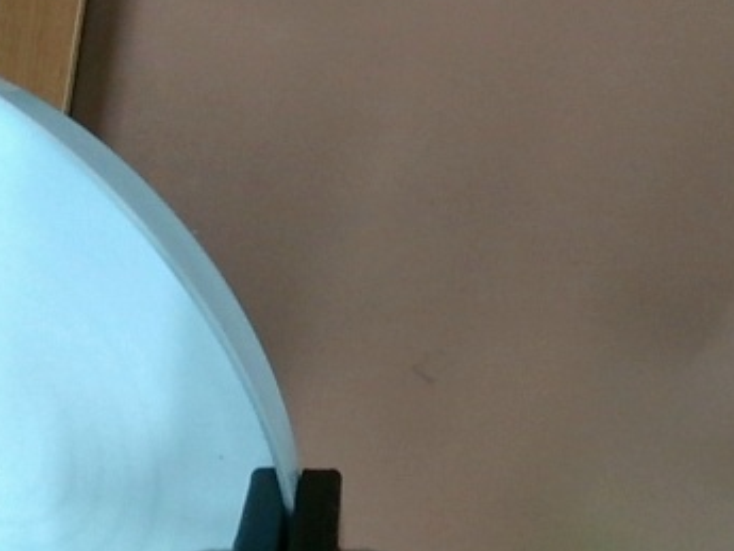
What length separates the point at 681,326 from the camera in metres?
0.530

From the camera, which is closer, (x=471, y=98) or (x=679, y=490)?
(x=471, y=98)

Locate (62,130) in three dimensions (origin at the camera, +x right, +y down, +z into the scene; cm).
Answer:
(-5.5, -2.6, 14.5)

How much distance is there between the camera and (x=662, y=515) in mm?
620

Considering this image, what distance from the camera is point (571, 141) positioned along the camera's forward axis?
1.511 feet

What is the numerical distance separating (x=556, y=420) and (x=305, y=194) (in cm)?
23.8

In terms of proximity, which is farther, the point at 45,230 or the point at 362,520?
the point at 362,520

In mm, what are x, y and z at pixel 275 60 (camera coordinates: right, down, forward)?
(-49, -114, 429)

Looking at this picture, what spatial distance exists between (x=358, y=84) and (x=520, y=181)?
0.110m

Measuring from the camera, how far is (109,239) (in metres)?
0.160

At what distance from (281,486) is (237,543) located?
1.9 cm

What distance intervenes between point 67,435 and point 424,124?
307mm

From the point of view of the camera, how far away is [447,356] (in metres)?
0.536

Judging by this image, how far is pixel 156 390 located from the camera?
173mm

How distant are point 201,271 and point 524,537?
535 millimetres

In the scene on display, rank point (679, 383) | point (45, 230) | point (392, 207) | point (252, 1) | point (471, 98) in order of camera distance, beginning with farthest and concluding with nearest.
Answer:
1. point (679, 383)
2. point (392, 207)
3. point (471, 98)
4. point (252, 1)
5. point (45, 230)

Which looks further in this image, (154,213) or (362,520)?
(362,520)

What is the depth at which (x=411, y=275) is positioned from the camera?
503 mm

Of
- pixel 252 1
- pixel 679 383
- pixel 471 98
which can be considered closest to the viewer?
pixel 252 1

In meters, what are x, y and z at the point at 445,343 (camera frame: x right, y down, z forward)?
(0.050, 0.042, 0.531)

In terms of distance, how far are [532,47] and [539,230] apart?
0.112 metres

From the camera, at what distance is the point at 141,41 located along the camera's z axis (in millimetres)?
421

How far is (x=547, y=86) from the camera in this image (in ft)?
1.453
